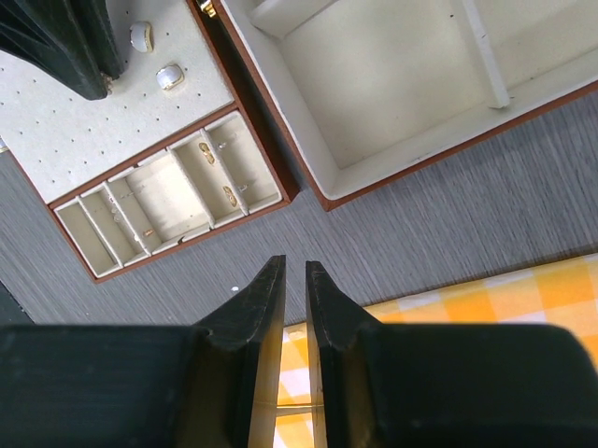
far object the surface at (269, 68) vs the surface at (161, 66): The surface at (161, 66)
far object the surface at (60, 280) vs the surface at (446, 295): The surface at (60, 280)
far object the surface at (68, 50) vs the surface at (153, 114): The surface at (153, 114)
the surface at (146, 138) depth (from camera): 20.8 cm
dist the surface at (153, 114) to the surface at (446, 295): 20.2 cm
